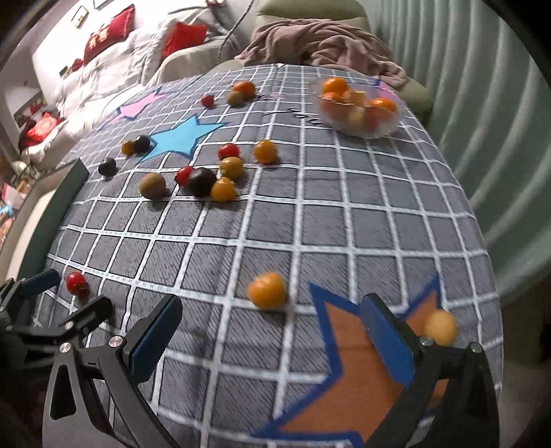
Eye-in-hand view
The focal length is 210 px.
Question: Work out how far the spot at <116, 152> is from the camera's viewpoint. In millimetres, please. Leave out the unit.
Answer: 258

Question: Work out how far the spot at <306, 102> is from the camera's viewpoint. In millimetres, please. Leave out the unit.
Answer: 286

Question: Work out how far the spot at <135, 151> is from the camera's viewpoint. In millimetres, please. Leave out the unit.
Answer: 238

